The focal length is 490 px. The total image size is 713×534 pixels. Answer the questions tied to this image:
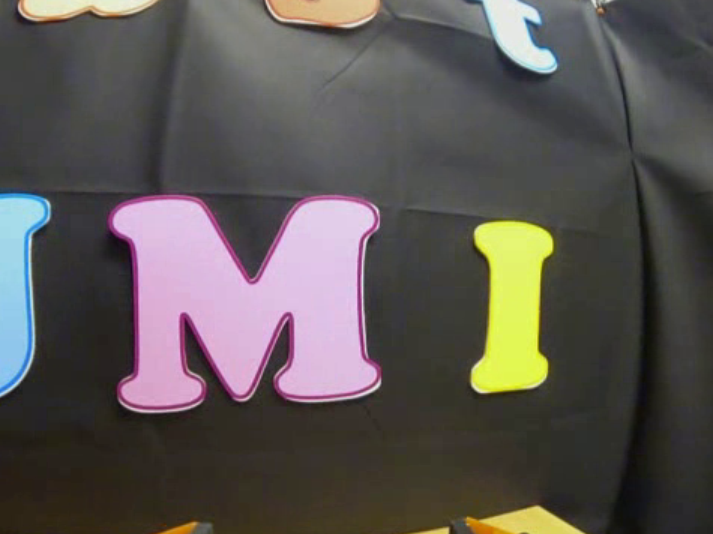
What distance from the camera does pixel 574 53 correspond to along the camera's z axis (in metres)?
0.861

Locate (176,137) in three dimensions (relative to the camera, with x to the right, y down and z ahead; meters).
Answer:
(-0.248, -0.210, 0.625)

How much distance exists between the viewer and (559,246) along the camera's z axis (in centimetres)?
80.3

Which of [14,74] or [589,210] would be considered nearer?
[14,74]

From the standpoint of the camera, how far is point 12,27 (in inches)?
21.47

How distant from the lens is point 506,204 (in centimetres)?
77.5

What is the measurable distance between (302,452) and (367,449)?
100mm

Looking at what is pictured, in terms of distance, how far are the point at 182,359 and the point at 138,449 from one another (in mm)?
173

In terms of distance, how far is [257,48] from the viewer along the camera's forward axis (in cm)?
66.4

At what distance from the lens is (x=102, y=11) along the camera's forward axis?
23.19 inches

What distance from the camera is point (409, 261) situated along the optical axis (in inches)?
28.15

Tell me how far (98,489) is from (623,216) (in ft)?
3.557

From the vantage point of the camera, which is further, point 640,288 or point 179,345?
point 640,288

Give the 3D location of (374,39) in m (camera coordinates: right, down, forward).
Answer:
(0.031, -0.430, 0.726)

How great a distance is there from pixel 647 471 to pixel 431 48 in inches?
40.54

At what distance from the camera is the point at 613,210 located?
85.0 cm

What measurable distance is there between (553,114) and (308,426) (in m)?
0.754

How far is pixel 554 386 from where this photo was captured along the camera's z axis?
0.787 meters

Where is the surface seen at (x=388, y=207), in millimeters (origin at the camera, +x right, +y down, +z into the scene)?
(46, -99, 710)

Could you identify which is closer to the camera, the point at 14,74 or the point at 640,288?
the point at 14,74

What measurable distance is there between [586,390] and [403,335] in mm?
401
